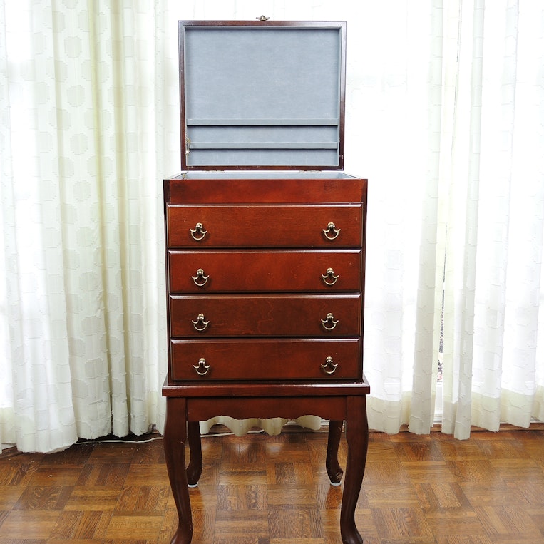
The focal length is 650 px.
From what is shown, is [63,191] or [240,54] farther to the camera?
[63,191]

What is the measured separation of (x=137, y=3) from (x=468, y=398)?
2139 millimetres

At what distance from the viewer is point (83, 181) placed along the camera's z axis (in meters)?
2.60

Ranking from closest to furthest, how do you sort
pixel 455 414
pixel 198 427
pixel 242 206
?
pixel 242 206 < pixel 198 427 < pixel 455 414

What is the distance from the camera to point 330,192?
1.88 meters

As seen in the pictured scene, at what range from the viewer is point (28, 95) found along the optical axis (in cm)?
250

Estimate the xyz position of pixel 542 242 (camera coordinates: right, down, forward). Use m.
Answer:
(1.19, -0.13, 2.85)

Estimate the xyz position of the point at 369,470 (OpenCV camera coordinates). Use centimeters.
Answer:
(39, 79, 258)

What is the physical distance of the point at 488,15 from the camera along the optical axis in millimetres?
2656

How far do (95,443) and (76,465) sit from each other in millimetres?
184

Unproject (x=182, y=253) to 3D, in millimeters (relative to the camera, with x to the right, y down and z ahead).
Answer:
(-259, -54, 1882)

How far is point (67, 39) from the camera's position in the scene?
250 centimetres

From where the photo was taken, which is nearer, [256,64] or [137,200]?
[256,64]

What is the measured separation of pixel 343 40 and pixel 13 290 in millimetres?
1562

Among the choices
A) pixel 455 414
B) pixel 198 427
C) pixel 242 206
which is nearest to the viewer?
pixel 242 206

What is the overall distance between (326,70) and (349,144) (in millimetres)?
575

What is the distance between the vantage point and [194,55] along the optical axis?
2.14m

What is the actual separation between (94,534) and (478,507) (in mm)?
1346

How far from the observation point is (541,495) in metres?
2.41

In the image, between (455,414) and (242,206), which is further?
(455,414)

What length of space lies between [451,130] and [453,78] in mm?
214

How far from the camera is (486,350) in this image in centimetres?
287

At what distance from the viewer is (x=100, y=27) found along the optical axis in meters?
2.52
